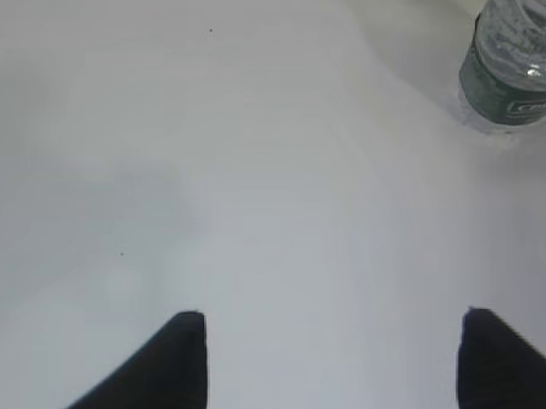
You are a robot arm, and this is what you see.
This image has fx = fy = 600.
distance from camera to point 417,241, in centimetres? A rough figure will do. 37
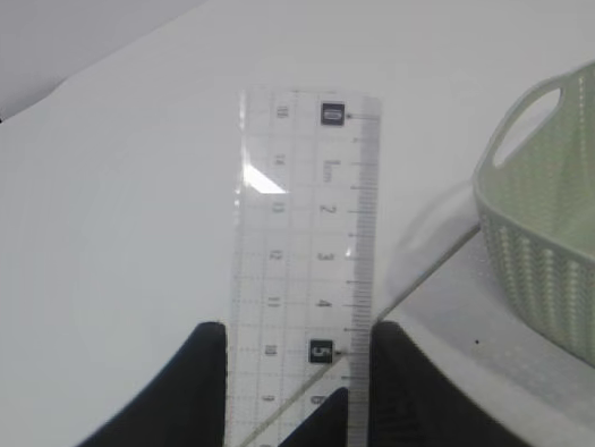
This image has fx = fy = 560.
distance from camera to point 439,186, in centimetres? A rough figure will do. 41
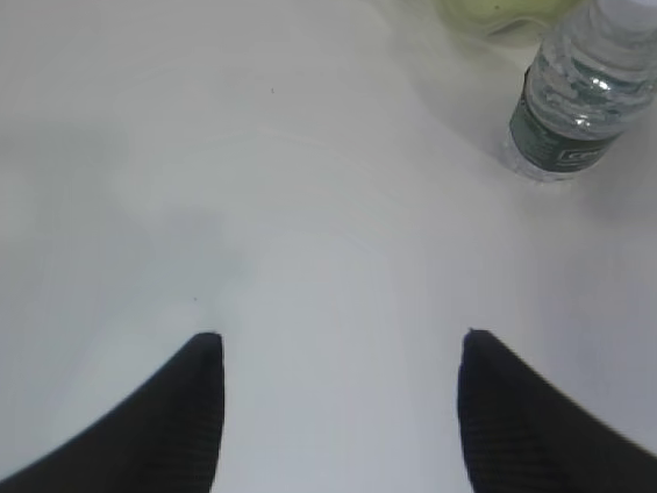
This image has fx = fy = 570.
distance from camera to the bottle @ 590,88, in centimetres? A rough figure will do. 26
